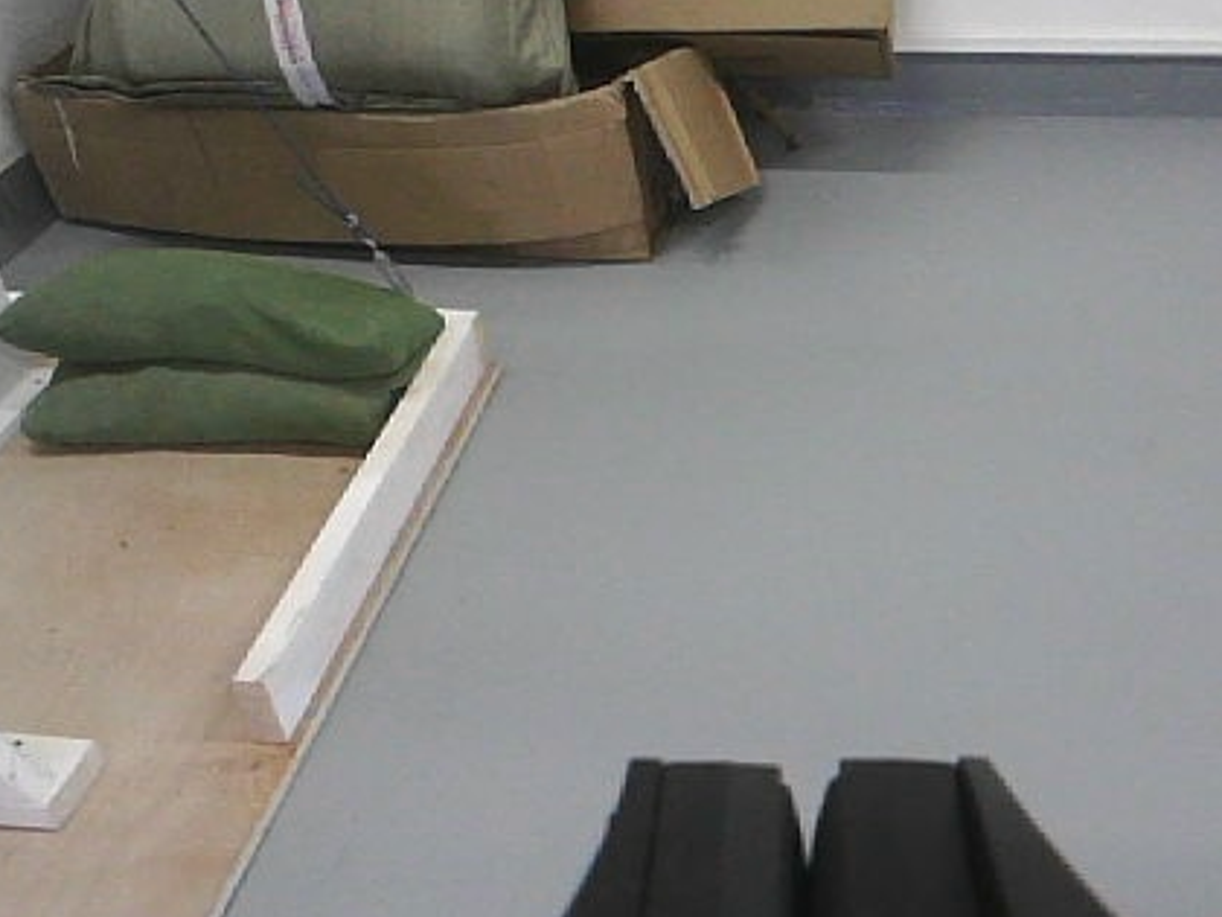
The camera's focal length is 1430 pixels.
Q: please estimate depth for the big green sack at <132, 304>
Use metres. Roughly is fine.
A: roughly 1.65 metres
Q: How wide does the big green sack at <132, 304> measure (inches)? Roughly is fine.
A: roughly 5 inches
